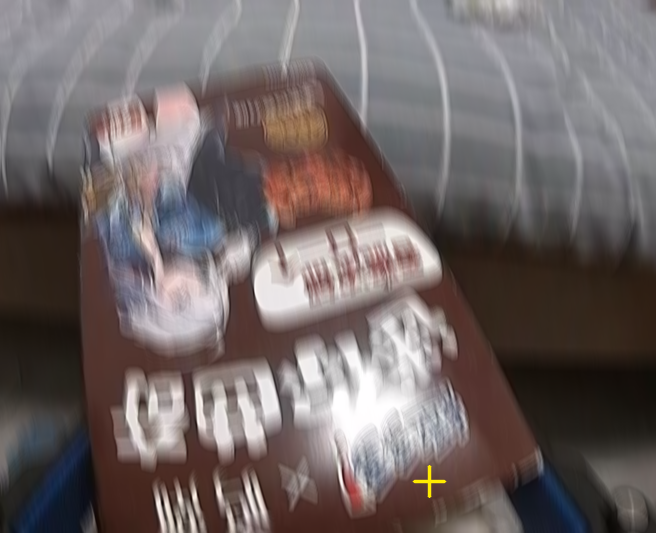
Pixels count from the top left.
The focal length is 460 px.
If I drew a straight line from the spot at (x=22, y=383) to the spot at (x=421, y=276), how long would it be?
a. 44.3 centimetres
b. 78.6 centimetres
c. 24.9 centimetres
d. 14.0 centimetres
b
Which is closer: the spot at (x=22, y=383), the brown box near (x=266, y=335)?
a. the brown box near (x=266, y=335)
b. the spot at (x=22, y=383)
a
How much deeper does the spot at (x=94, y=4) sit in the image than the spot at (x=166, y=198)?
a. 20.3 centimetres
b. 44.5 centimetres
a
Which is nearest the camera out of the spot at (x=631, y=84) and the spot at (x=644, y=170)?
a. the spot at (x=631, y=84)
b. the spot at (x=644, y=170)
b
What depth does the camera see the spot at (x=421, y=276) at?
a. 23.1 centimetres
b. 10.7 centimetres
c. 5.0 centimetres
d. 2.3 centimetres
b
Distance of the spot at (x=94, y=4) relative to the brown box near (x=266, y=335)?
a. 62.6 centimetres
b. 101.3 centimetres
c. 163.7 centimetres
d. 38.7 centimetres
d
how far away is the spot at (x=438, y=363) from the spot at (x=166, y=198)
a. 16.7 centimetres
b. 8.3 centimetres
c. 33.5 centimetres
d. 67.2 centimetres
b
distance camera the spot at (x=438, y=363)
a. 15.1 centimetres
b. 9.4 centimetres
b
